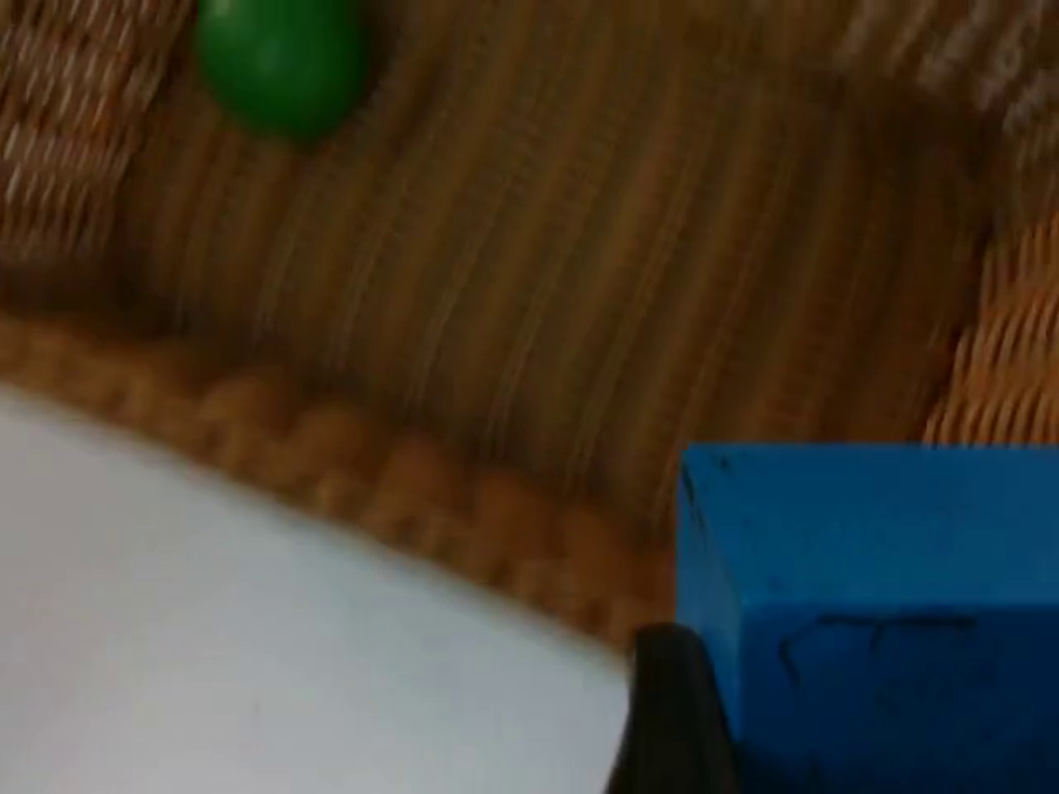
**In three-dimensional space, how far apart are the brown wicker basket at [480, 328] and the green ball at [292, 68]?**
About 8.2 centimetres.

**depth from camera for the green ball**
It's about 25.3 centimetres away.

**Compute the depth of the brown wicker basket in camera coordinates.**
Estimated at 28.4 centimetres.

